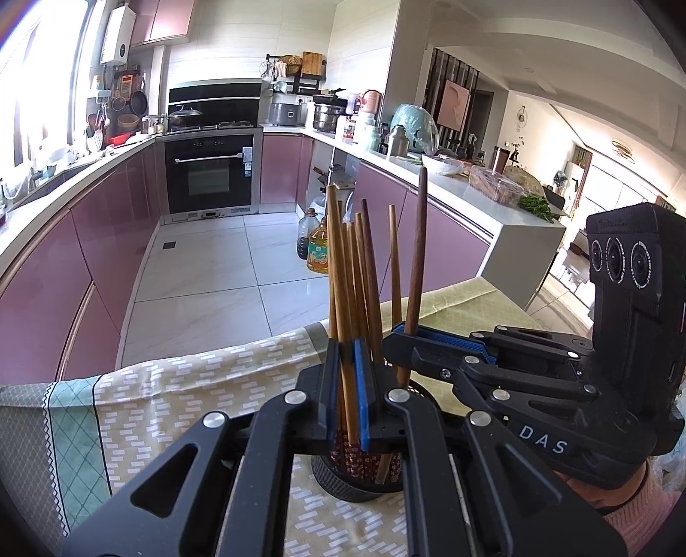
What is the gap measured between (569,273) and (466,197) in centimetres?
385.9

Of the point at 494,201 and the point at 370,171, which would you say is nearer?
the point at 494,201

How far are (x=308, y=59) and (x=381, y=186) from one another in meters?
2.014

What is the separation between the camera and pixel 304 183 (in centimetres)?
208.6

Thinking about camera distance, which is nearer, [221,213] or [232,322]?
[232,322]

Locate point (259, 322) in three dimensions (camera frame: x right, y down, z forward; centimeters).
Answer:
(-41.9, 21.8, 126.5)

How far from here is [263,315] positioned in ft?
4.283

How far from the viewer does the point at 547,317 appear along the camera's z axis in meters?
2.102

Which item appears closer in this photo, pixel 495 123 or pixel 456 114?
pixel 456 114

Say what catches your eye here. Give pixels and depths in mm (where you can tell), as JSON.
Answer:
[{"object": "patterned tablecloth", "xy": [179, 394], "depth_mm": 208}, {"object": "light wooden chopstick", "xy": [338, 266], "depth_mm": 144}, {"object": "tiled kitchen floor", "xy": [205, 266], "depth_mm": 1549}, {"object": "oven", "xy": [209, 173], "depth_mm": 1836}, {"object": "dark wooden chopstick", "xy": [417, 252]}, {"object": "black mesh holder", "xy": [358, 482]}]

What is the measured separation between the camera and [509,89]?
2.884 m

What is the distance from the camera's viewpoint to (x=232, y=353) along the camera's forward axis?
0.841 feet

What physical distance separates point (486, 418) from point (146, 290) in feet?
5.631

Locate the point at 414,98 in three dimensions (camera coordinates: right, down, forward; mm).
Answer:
(487, -1235, 1466)

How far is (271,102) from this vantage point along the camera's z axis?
2056mm

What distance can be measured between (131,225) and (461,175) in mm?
1782

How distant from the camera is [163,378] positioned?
21.1 cm

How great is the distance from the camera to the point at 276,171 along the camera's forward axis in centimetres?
207.5
